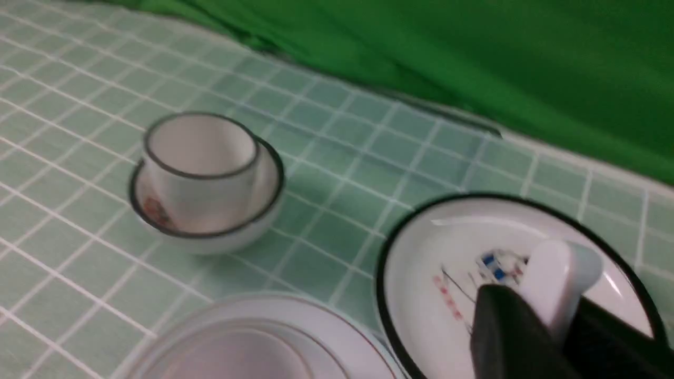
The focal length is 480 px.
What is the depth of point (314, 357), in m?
0.304
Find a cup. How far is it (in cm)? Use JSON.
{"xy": [202, 149], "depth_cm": 35.9}
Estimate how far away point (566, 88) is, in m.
0.436
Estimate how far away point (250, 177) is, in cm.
32.9
